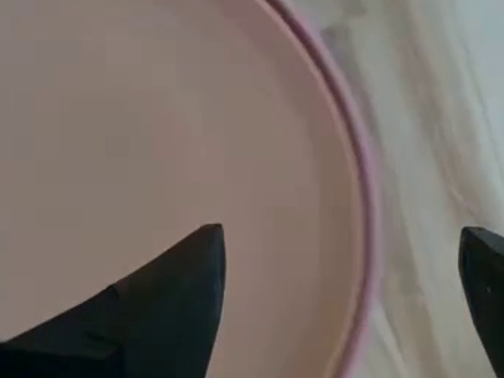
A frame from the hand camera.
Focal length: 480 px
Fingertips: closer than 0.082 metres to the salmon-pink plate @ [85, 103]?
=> no
